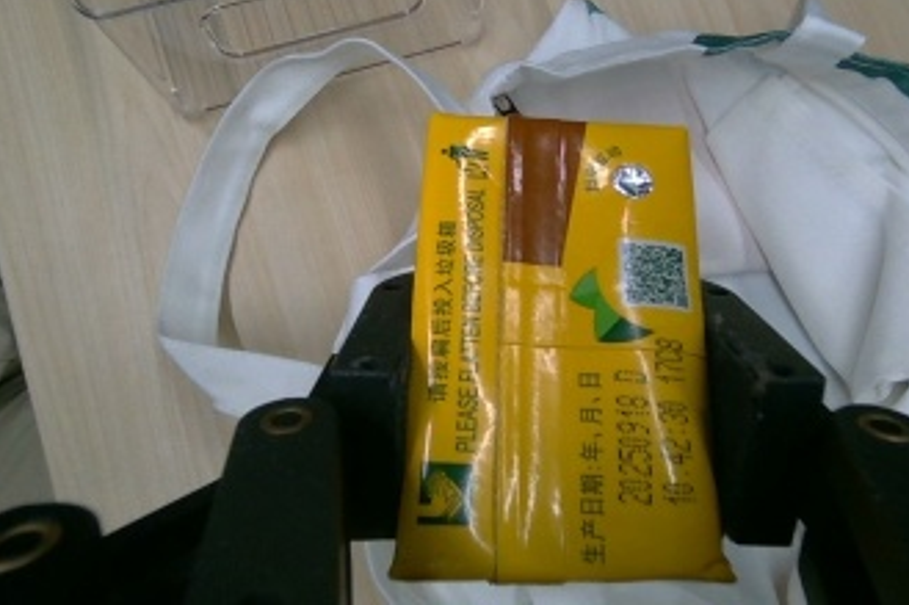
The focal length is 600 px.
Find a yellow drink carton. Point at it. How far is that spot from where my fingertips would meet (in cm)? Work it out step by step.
Where the fingertips would meet: at (536, 308), depth ≈ 11.2 cm
Yellow drink carton: at (565, 343), depth ≈ 8.1 cm
Forward = object depth − fingertip depth = 8.1 − 11.2 = -3.1 cm
Right of the fingertips ≈ 0.2 cm
Down from the fingertips ≈ 0.3 cm
Distance = √(forward² + right² + down²) = √((-3.1)² + 0.2² + 0.3²) = 3.1 cm
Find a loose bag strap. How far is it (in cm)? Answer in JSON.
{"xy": [214, 203], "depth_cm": 25.9}
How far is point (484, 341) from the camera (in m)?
0.082
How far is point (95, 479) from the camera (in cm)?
23.7
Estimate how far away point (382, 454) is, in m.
0.074
